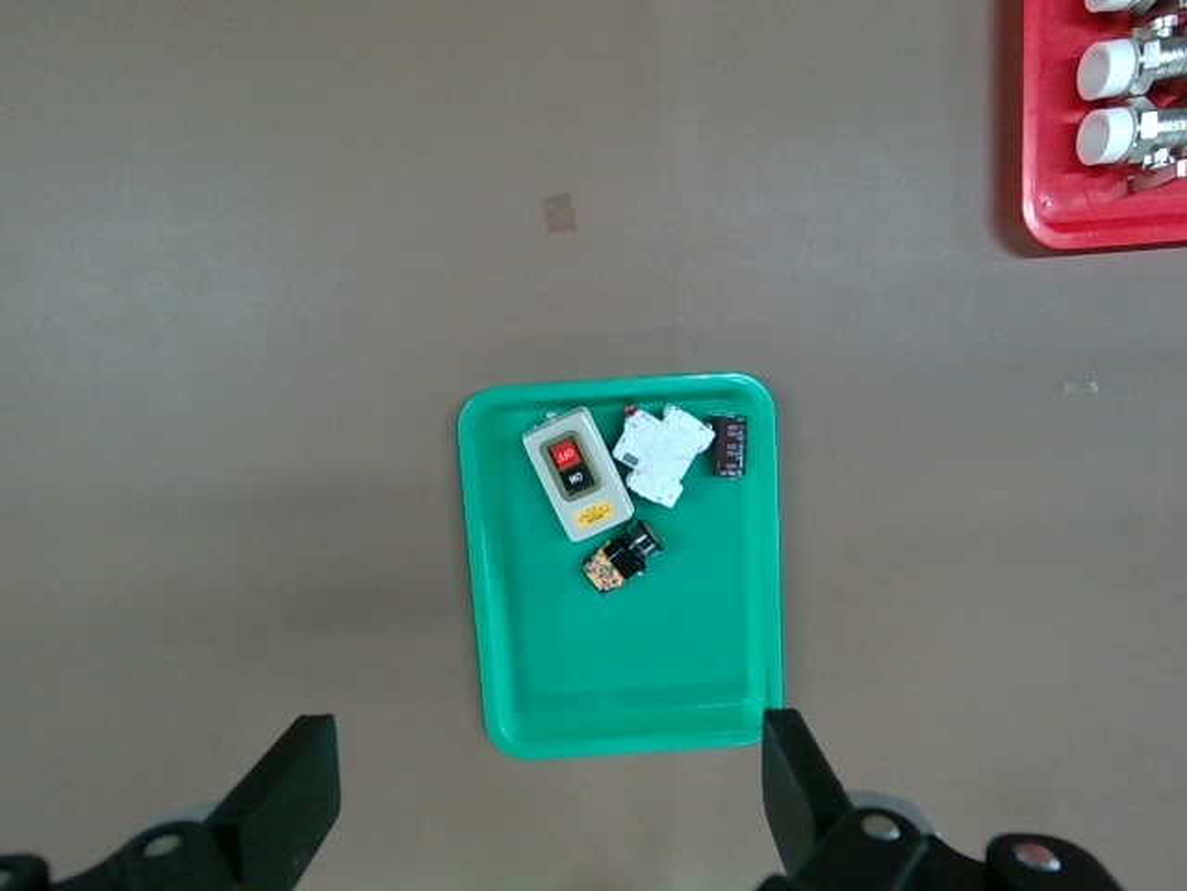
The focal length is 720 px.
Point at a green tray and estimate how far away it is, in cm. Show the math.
Pixel: (661, 663)
Endpoints: (613, 379), (635, 749)
Span in pixels = sqrt((635 - 613)^2 + (749 - 379)^2) = 371 px
Actual span ≈ 32.9 cm
Distance = focal length * actual span / span in pixels = 720 * 32.9 / 371 = 63.8 cm
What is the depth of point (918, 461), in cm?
63.1
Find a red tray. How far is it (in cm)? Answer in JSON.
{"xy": [1078, 208], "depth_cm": 59.6}
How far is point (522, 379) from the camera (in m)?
0.616
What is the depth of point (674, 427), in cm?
59.3
